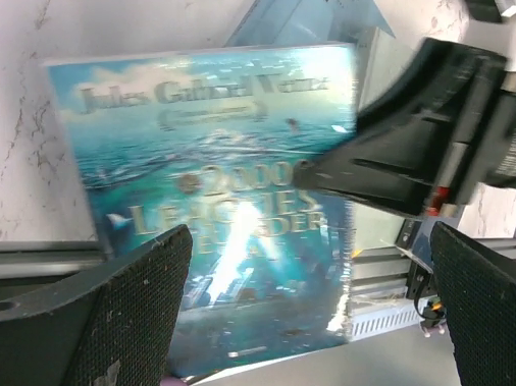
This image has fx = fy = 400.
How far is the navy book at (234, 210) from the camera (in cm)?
22.9
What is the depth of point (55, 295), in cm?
8.5
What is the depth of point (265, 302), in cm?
26.4
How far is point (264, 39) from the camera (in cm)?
33.2
